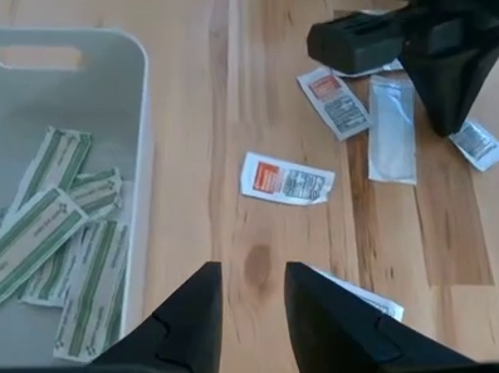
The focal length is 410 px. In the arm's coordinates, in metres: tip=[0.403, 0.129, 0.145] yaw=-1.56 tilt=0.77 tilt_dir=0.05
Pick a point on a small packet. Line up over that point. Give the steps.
Small packet: pixel (278, 181)
Where the gripper would land: (247, 336)
Offset right in the picture ≈ 0.023 m
Offset up in the picture ≈ 0.103 m
Picture right, in the arm's axes = (cos(yaw), sin(yaw)) = (cos(-1.56), sin(-1.56)) = (0.011, -1.000)
Picture up, in the arm's axes = (-sin(yaw), cos(yaw)) = (1.000, 0.011)
Move = offset right × picture right + offset up × picture up = 0.023 × (0.011, -1.000) + 0.103 × (1.000, 0.011) = (0.103, -0.022) m
Goal = tip + move = (0.403, 0.129) + (0.103, -0.022) = (0.506, 0.107) m
Length of the move = √(0.103² + (-0.022)²) = 0.105 m
Lined up before moving (within 0.02 m)? 0.105 ≥ 0.02, so no
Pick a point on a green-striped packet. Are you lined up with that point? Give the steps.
Green-striped packet: pixel (38, 230)
Where the gripper would land: (247, 336)
Offset right in the picture ≈ -0.131 m
Offset up in the picture ≈ 0.061 m
Picture right, in the arm's axes = (cos(yaw), sin(yaw)) = (cos(-1.56), sin(-1.56)) = (0.011, -1.000)
Picture up, in the arm's axes = (-sin(yaw), cos(yaw)) = (1.000, 0.011)
Move = offset right × picture right + offset up × picture up = -0.131 × (0.011, -1.000) + 0.061 × (1.000, 0.011) = (0.060, 0.132) m
Goal = tip + move = (0.403, 0.129) + (0.060, 0.132) = (0.463, 0.261) m
Length of the move = √(0.060² + 0.132²) = 0.145 m
Lined up (within 0.02 m)? 0.145 ≥ 0.02, so no
